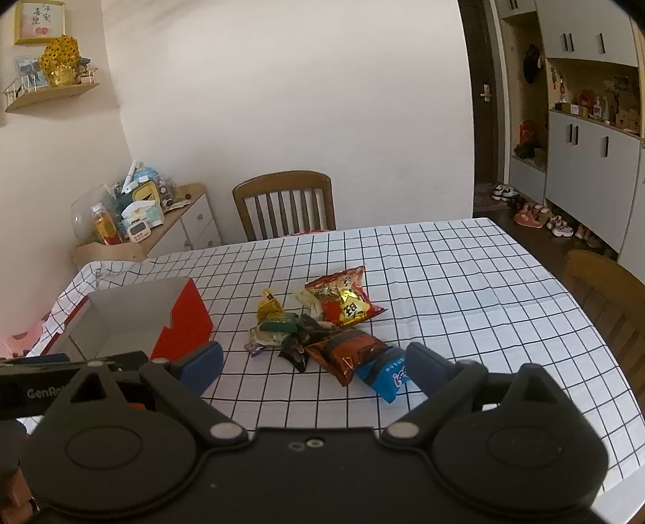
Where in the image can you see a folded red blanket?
folded red blanket not found
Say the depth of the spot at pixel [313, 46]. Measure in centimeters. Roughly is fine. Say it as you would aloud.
ninety-five centimetres
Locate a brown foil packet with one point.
[346, 353]
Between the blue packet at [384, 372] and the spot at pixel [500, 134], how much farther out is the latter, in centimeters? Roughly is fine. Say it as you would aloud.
two hundred two centimetres
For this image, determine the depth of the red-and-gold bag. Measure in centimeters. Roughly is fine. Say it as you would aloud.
forty-four centimetres
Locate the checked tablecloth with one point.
[463, 282]
